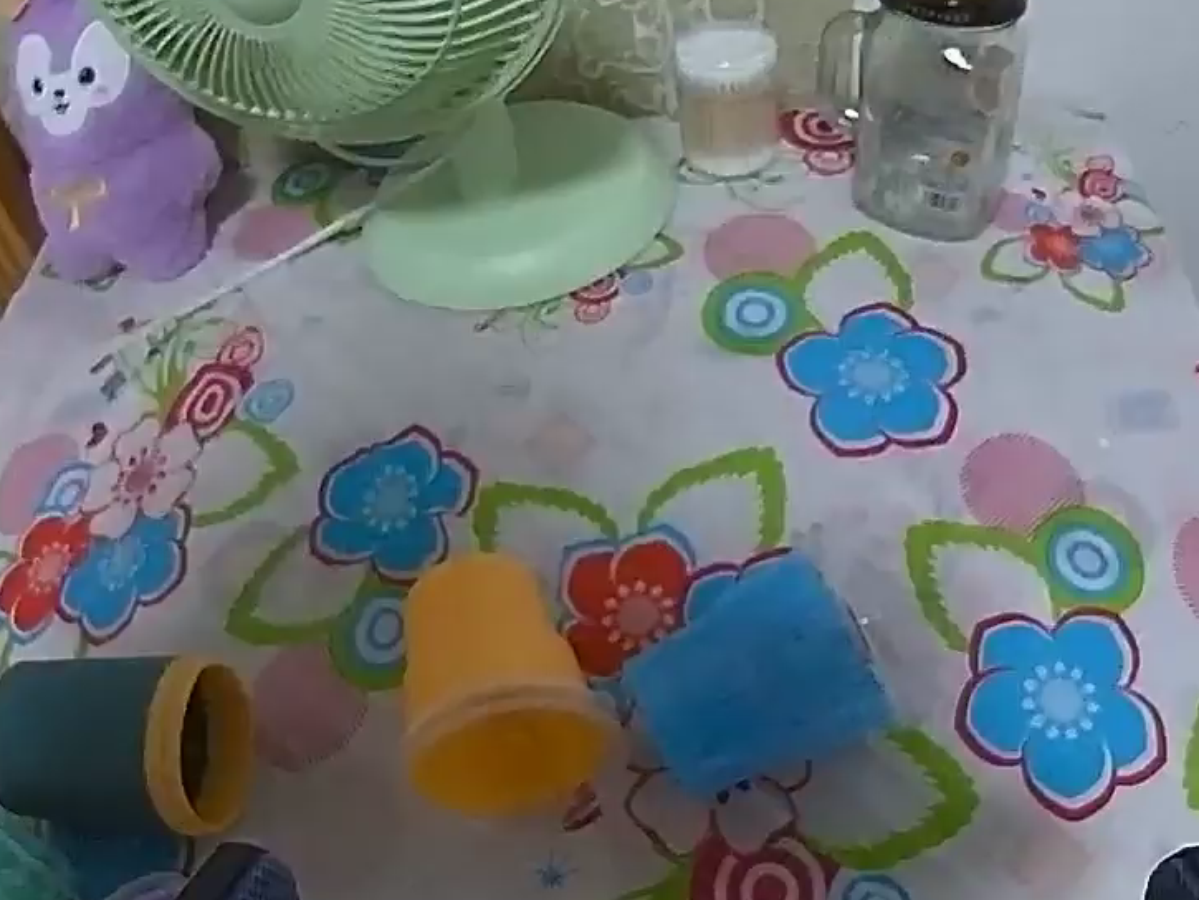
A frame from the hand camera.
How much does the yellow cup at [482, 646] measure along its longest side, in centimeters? I'd put the yellow cup at [482, 646] at 9.0 cm.
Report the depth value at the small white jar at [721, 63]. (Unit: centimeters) I'd say 49.6 cm.
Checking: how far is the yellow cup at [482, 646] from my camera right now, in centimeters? It's roughly 31.9 cm from the lens.
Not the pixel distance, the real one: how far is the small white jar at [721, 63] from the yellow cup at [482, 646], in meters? Straight line: 0.350 m.
